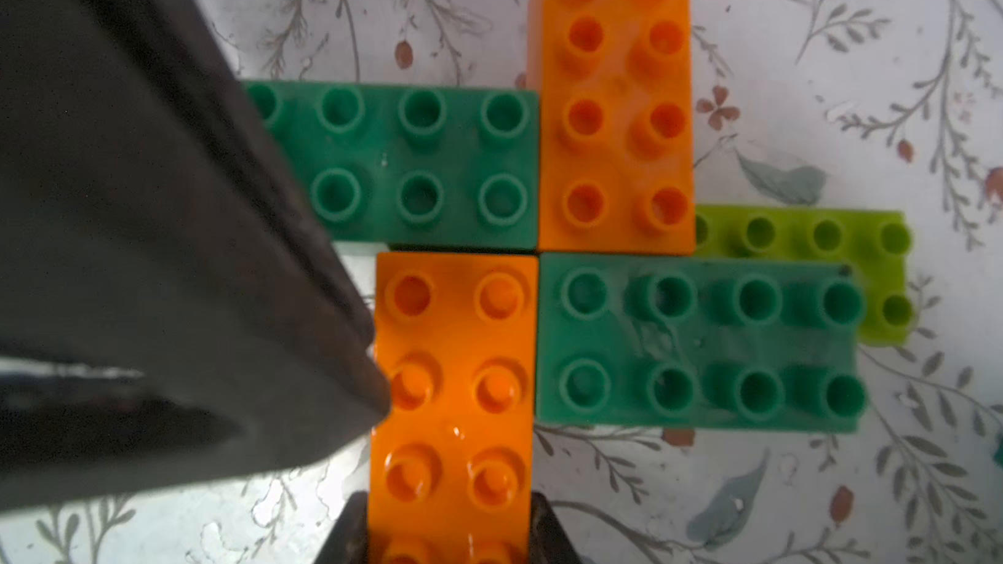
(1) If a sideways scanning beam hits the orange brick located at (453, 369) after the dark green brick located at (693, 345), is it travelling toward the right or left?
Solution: left
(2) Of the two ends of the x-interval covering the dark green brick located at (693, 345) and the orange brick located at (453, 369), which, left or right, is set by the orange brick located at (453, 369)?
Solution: left
